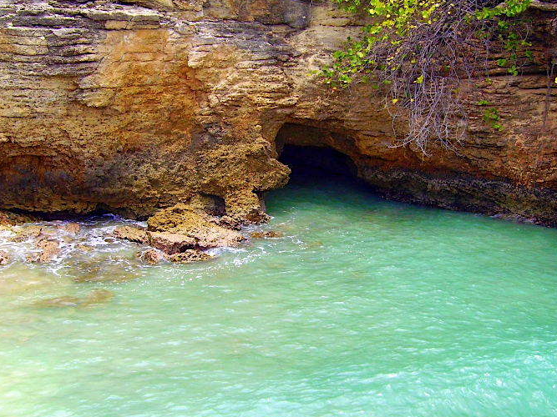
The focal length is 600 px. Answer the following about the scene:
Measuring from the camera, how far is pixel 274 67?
8761 mm

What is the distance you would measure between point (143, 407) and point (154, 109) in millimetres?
5038

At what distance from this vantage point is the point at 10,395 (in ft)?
14.5

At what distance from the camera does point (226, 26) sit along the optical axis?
8.46 meters

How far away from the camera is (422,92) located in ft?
28.8

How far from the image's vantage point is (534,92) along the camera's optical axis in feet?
27.2

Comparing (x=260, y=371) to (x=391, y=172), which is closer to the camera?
(x=260, y=371)

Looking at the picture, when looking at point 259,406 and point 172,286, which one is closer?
point 259,406

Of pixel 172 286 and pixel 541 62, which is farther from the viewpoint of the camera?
pixel 541 62

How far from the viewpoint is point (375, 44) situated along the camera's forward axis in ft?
28.3

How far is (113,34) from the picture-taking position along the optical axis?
7.87 meters

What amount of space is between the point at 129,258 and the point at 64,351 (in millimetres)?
2316

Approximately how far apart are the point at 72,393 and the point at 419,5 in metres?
6.33

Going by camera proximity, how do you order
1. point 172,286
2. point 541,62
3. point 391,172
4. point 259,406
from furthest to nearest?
point 391,172 → point 541,62 → point 172,286 → point 259,406

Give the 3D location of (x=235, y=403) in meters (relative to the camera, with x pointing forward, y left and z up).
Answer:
(4.28, 0.30, -1.36)

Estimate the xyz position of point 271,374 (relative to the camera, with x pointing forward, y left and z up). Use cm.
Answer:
(467, 5, -127)

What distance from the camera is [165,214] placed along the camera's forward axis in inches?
339

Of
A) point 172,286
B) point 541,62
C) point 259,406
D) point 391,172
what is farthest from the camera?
point 391,172

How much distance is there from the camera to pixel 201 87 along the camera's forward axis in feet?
28.0

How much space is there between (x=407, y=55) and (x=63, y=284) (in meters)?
5.58

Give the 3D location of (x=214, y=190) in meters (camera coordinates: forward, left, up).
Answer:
(8.97, 0.95, 0.27)

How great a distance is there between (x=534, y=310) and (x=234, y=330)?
289 centimetres

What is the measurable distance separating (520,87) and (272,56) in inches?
140
